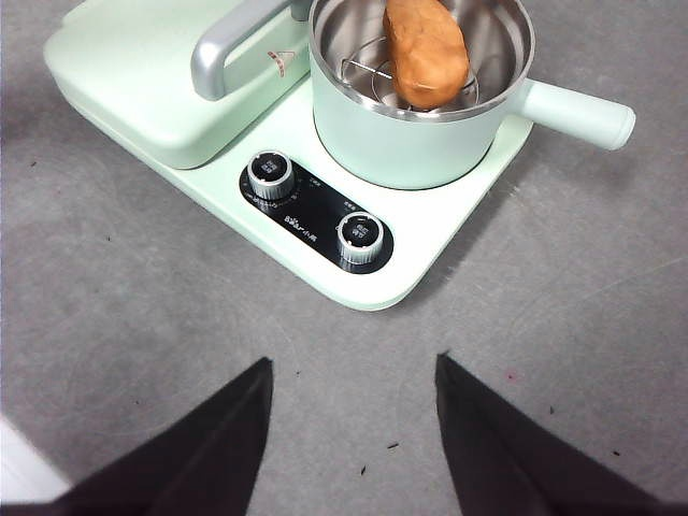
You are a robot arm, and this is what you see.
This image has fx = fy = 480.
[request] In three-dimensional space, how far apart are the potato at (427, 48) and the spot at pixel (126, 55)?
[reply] 233 millimetres.
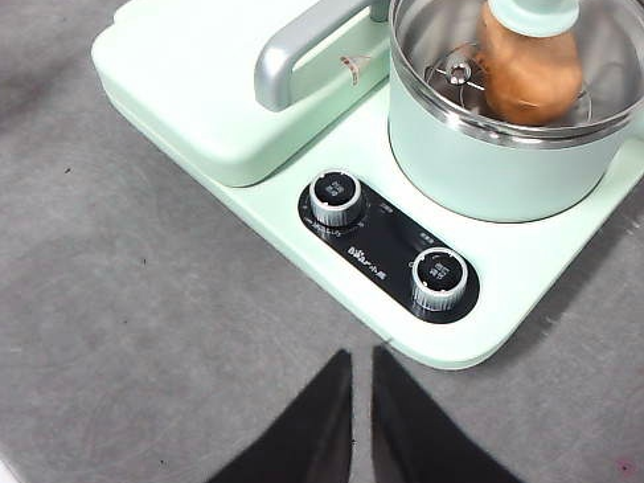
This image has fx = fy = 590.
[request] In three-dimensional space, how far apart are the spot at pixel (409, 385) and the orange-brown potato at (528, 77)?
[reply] 283 millimetres.
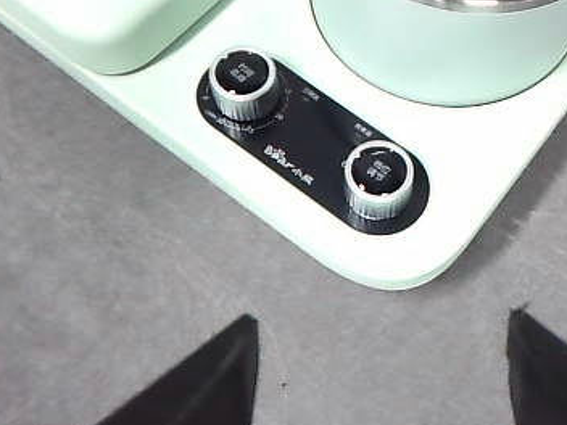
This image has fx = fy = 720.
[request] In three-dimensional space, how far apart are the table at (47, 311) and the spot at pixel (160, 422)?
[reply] 328 millimetres.
